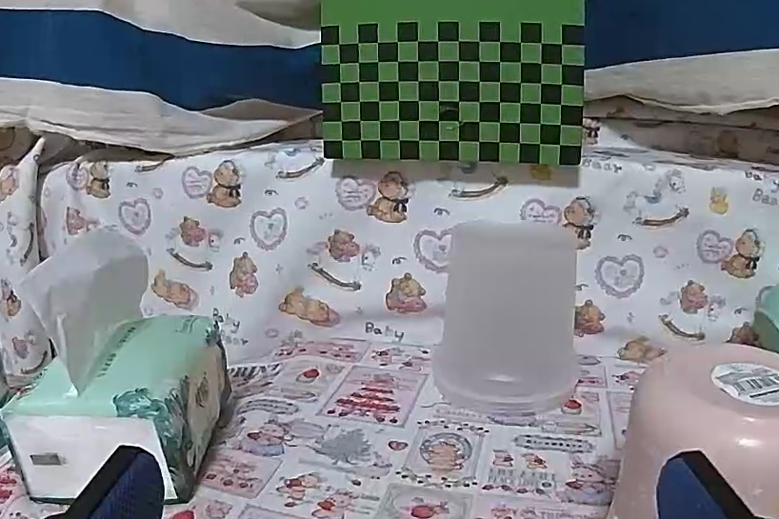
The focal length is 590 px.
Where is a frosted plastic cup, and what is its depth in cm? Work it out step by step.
Location: (506, 353)
Opposite edges: (505, 224), (505, 410)
Apparent size = 410 - 224 = 186 px
Physical size ≈ 11.5 cm
Depth = focal length × physical size / apparent size = 590 × 11.5 / 186 = 36.5 cm
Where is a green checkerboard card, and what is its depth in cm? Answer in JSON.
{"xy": [443, 61], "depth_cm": 36.1}
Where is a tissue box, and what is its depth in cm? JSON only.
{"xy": [157, 392], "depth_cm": 25.7}
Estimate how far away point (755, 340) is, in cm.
40.2
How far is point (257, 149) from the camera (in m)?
0.441
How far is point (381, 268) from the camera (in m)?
0.434
